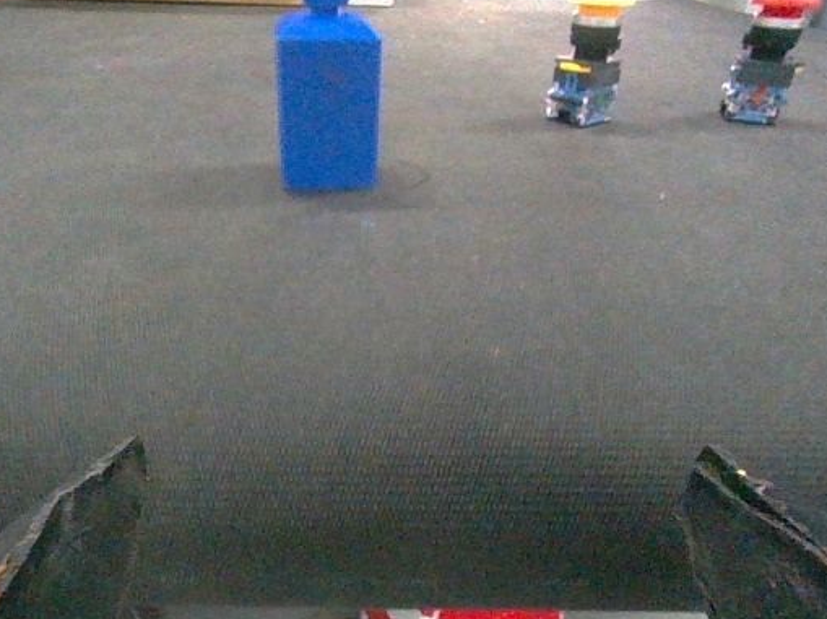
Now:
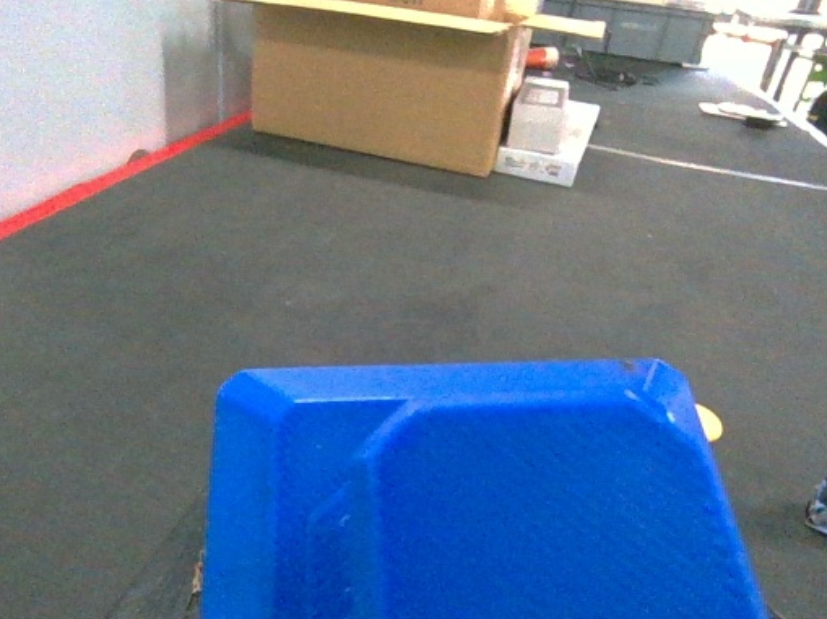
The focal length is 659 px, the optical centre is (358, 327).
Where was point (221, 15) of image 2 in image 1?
out of view
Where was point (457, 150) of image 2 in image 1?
out of view
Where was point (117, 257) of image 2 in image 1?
out of view
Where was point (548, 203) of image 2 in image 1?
[373, 14]
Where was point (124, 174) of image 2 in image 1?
out of view
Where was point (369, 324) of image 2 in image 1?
[207, 71]
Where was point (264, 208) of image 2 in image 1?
[52, 32]
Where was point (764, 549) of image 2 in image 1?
[696, 127]
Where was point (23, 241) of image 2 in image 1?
out of view
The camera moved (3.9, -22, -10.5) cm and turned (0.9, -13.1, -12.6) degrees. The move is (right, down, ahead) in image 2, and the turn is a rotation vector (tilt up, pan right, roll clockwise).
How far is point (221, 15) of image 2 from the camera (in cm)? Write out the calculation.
Match in image 1: out of view, so can't triangulate
Estimated depth ~ 121.7 cm
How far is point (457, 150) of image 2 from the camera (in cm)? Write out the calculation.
Match in image 1: out of view, so can't triangulate
Estimated depth ~ 113.6 cm
